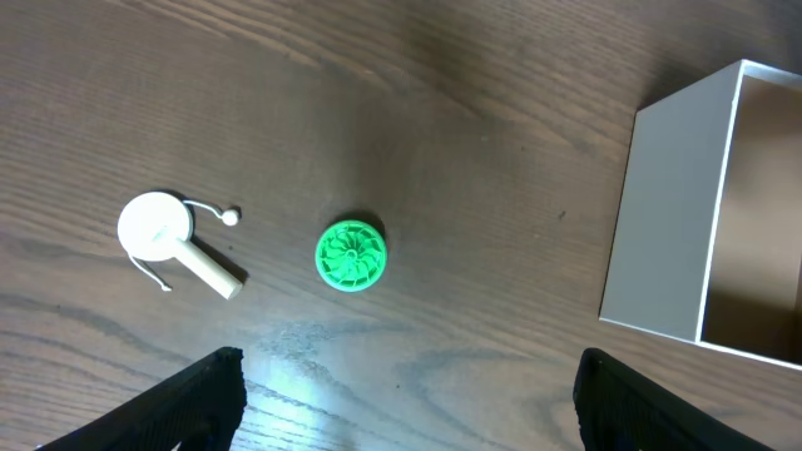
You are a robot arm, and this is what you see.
Prompt: Is the green round toy wider than 3 centimeters in width?
[1] No [2] Yes
Response: 2

Prompt: The green round toy stays where it is. Does the box at pixel (x=703, y=287) need to be moved left or right to reach it?
[1] left [2] right
Response: 1

